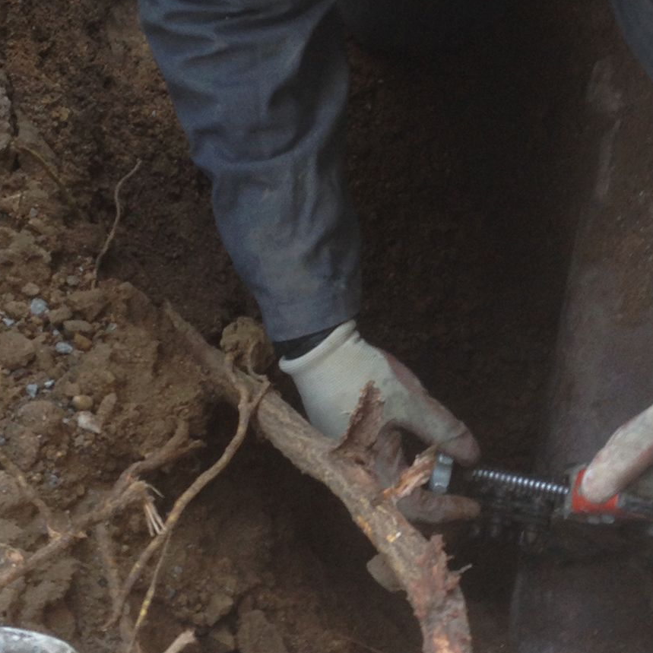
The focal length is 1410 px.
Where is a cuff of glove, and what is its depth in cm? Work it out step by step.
Position in the image: (320, 350)
Opposite edges: (285, 372), (356, 326)
Apparent size = sqrt((356 - 285)^2 + (372 - 326)^2) = 85 px
True size ≈ 7.8 cm
Distance = focal length * true size / apparent size = 1410 * 7.8 / 85 = 129.4 cm
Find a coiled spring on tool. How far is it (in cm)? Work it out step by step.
Position in the image: (519, 483)
Opposite edges: (471, 473), (568, 492)
Apparent size = sqrt((568 - 471)^2 + (492 - 473)^2) = 99 px
True size ≈ 8.6 cm
Distance = focal length * true size / apparent size = 1410 * 8.6 / 99 = 122.5 cm
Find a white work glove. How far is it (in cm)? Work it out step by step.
Position in the image: (400, 408)
Opposite edges: (314, 348), (477, 506)
Apparent size = sqrt((477 - 314)^2 + (506 - 348)^2) = 227 px
True size ≈ 20.8 cm
Distance = focal length * true size / apparent size = 1410 * 20.8 / 227 = 129.2 cm
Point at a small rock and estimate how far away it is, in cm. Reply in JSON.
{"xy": [263, 648], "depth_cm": 125.0}
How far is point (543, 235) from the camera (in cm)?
162.1
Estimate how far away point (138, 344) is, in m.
1.263
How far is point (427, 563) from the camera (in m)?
1.031
